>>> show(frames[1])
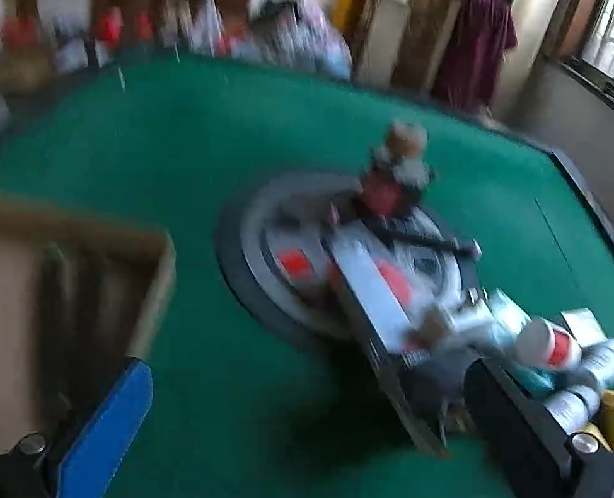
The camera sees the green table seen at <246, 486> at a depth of 17.1 cm.
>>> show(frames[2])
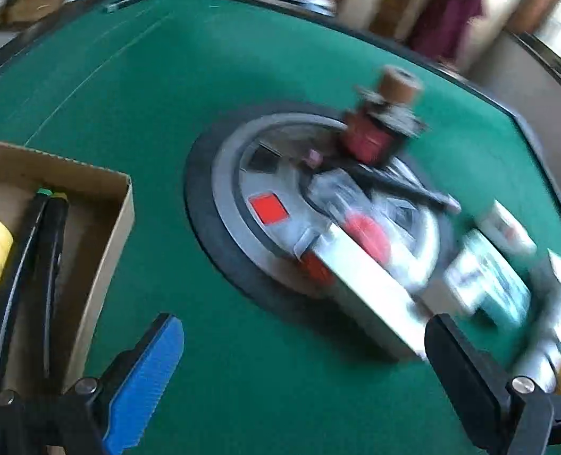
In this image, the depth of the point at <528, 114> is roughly 117.9 cm.
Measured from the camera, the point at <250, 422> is 14.8 cm away.
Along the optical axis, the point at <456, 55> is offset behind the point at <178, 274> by 77.0 cm.
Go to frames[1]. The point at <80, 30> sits 192.0 cm from the camera.
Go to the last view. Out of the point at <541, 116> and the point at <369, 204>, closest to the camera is the point at <369, 204>.
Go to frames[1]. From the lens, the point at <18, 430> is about 15.1 cm away.
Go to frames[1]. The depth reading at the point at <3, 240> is 23.5 cm.
